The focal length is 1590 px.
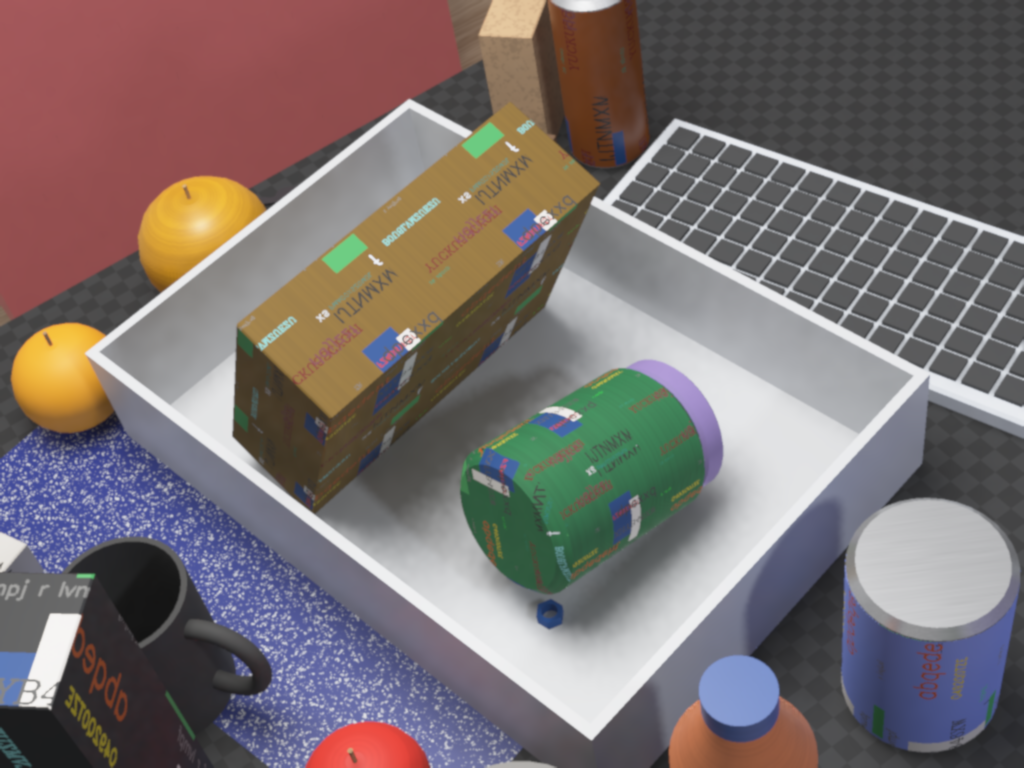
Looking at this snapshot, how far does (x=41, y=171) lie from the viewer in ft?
6.328

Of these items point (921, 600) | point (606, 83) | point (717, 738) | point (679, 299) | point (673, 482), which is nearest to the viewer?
point (717, 738)

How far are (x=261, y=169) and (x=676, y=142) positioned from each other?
1193mm

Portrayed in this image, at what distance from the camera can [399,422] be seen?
34.83 inches

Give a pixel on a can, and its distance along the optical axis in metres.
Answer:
(927, 623), 0.673 metres

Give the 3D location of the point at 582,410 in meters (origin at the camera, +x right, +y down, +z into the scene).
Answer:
(0.035, 0.013, 0.795)

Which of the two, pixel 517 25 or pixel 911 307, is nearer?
pixel 911 307

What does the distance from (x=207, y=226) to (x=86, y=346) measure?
10.1 cm

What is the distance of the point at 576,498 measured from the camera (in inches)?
30.01

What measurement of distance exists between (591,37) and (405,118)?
128mm

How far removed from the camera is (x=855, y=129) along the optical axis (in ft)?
3.393

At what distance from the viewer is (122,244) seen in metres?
2.066

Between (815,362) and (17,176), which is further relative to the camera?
(17,176)

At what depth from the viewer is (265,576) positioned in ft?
2.860

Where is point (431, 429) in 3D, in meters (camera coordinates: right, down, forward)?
(-0.046, 0.026, 0.918)

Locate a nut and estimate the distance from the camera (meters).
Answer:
(546, 608), 0.826 meters

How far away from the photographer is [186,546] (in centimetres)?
89.2

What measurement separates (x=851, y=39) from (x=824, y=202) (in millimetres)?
179

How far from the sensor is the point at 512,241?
31.88 inches
